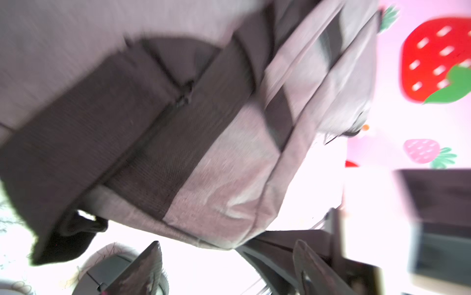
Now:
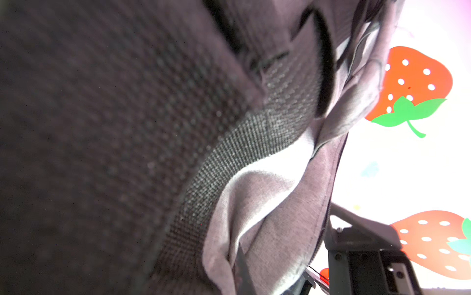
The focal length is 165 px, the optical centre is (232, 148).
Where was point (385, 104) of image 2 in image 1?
[434, 80]
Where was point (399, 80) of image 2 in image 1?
[444, 51]
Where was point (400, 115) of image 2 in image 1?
[461, 86]
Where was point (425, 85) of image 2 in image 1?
out of view
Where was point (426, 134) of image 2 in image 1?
out of view
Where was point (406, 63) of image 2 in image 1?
[444, 32]
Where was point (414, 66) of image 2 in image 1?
[456, 32]
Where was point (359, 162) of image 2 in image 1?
[423, 154]
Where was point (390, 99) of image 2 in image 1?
[438, 73]
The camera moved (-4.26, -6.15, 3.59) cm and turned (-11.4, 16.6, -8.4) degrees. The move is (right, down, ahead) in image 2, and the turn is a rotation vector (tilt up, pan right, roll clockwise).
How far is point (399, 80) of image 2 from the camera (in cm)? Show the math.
In image 1: (444, 51)
Lens distortion: small, but non-square pixels can throw off triangulation
Depth by eye ≈ 43.0 cm
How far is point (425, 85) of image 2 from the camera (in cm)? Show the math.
In image 1: out of view, so can't triangulate
Depth by eye ≈ 40.6 cm
